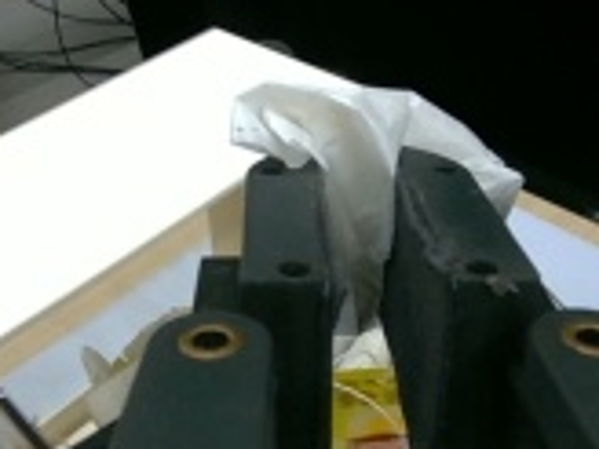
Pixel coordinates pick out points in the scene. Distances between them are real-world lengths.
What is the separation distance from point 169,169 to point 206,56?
0.060 metres

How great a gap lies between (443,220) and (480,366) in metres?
0.017

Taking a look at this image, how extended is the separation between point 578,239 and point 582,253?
0.048ft

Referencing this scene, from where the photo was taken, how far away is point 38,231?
18.6 cm

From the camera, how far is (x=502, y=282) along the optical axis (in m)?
0.078

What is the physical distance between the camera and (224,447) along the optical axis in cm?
5.9

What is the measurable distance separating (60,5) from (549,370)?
2380mm

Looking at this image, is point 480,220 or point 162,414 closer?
point 162,414

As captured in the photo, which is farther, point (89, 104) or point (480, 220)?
point (89, 104)

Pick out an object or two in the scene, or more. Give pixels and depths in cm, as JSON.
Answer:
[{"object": "white packet", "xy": [345, 147], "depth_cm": 10.8}]

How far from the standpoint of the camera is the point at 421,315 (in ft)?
0.289

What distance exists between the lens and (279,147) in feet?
0.358

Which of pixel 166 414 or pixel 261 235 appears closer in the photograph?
pixel 166 414

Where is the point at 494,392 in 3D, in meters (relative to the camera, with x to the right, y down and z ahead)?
(0.020, 0.017, 0.082)

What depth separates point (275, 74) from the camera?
238 mm

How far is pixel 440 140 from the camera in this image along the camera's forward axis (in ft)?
0.389

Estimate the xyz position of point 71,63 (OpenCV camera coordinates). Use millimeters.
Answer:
(-595, -420, 2032)

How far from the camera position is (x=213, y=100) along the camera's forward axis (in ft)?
0.748
